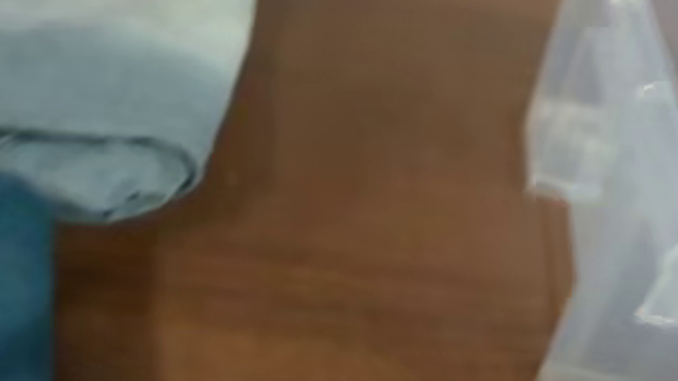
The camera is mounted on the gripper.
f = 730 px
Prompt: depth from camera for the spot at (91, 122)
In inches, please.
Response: roughly 10.8 inches

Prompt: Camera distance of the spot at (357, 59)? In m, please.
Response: roughly 0.414 metres

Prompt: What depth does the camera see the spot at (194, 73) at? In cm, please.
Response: roughly 31.6 centimetres

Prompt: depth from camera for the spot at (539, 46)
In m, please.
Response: roughly 0.455 metres

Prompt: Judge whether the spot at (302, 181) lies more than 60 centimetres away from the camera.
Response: no

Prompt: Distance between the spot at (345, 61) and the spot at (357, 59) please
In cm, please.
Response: roughly 0.7 centimetres

